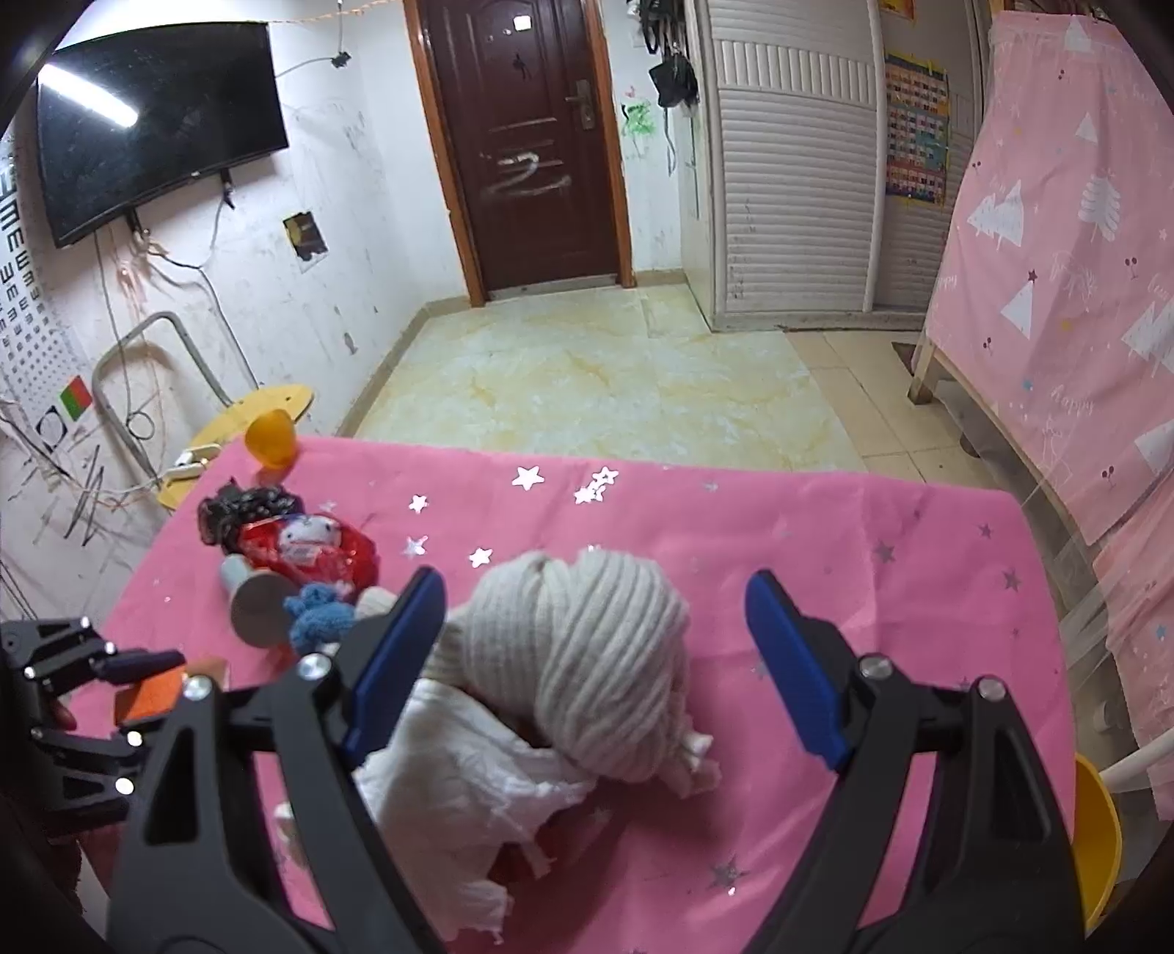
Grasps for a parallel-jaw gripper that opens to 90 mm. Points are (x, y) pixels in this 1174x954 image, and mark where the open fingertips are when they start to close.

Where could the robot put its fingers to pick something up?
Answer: [[242, 571], [255, 627]]

